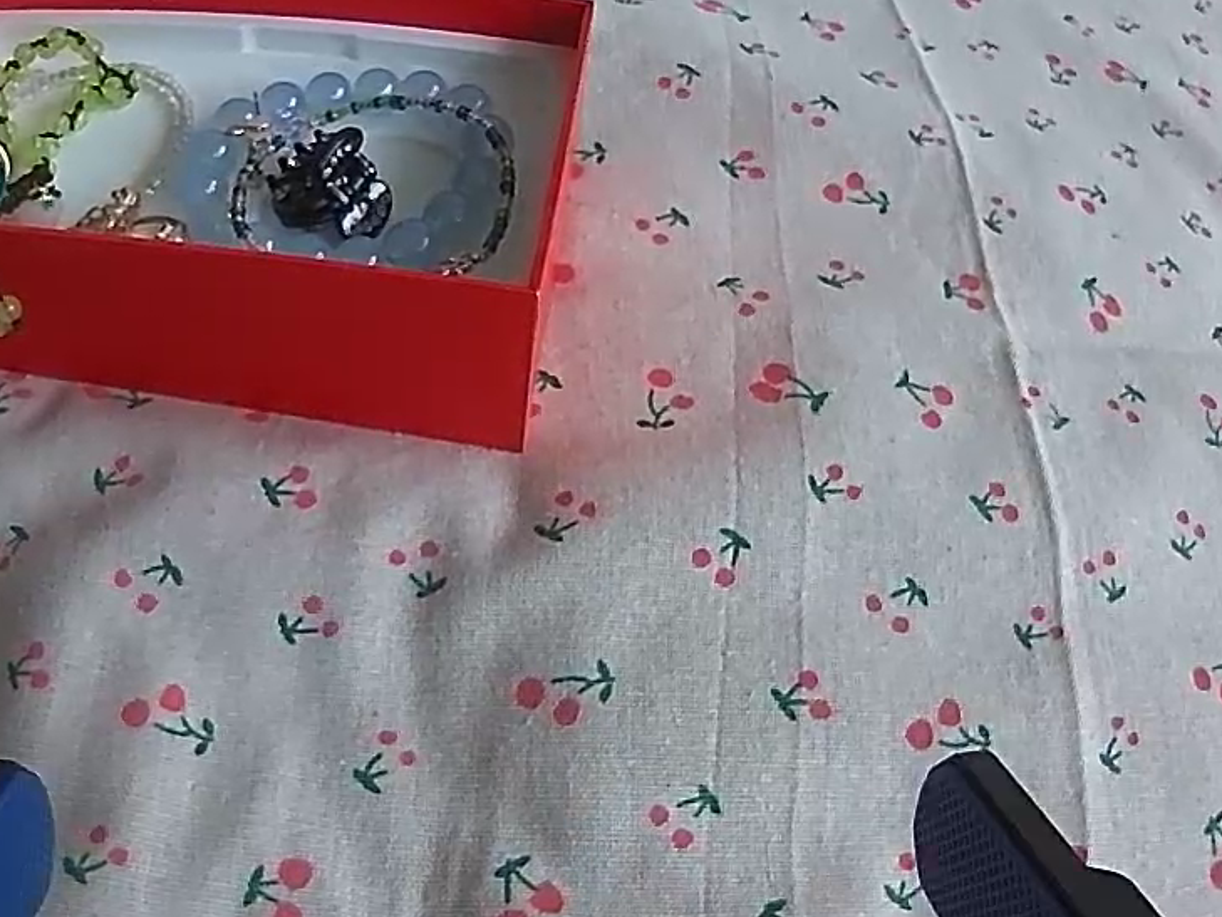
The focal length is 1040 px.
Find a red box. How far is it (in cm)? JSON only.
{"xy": [253, 329], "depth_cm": 20.3}
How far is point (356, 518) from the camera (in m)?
0.214
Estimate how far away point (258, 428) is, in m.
0.226
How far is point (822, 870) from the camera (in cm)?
17.7
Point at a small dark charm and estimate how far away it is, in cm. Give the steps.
Pixel: (329, 185)
Endpoints: (277, 217), (376, 168)
Apparent size = sqrt((376 - 277)^2 + (217 - 168)^2) = 110 px
Physical size: about 2.3 cm
Depth = focal length * physical size / apparent size = 1040 * 2.3 / 110 = 21.7 cm
